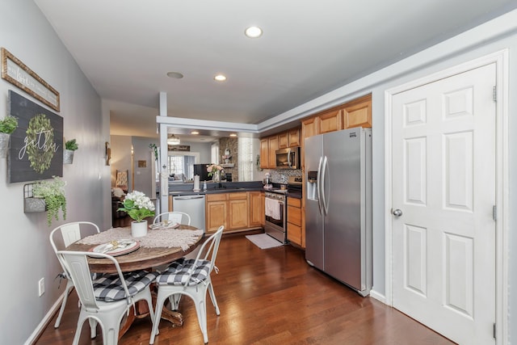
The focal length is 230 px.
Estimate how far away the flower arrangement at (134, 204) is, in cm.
210.4
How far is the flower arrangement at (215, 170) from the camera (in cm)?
524.6
